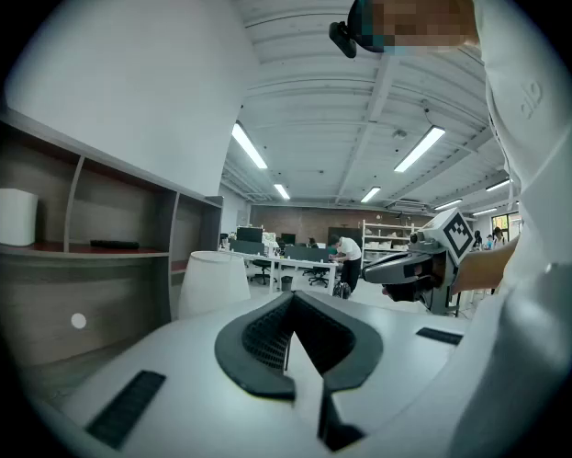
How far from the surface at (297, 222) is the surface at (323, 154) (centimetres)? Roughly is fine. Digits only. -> 304
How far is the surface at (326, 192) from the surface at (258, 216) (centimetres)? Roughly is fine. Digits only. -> 280
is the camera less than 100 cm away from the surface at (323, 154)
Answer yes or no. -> No
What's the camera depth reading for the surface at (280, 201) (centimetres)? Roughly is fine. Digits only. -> 533
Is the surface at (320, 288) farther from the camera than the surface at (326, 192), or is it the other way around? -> surface at (326, 192)
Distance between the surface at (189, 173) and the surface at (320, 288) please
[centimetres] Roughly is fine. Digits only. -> 355
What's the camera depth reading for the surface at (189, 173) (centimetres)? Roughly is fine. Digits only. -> 57
